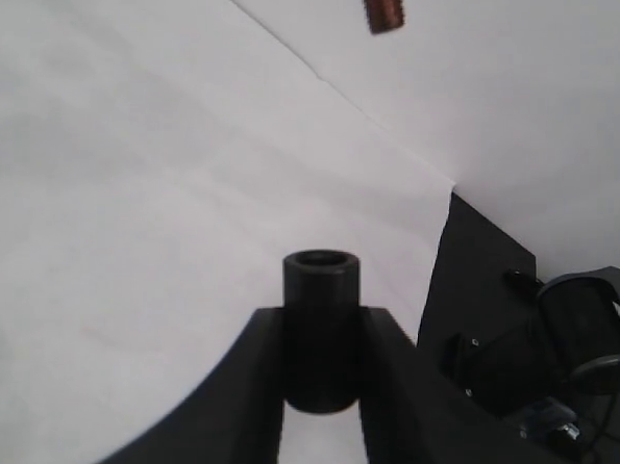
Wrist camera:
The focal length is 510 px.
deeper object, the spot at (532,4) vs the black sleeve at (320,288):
spot at (532,4)
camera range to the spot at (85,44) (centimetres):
56
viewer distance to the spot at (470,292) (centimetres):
66
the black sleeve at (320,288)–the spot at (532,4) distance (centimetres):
65
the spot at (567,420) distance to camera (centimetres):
50
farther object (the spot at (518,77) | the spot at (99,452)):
spot at (518,77)
